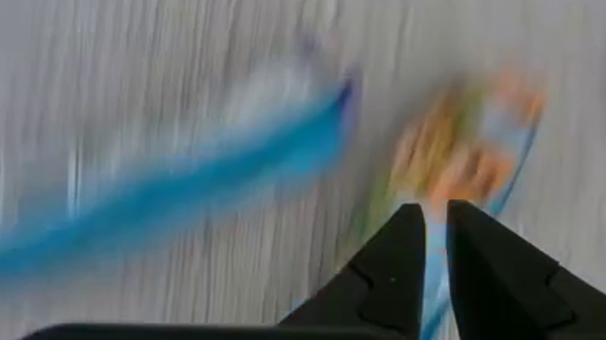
The side of the gripper that the orange-and-green bar at (x=467, y=147) is on is the right.
Along the camera's viewing axis, the orange-and-green bar at (x=467, y=147) is 177 mm out.
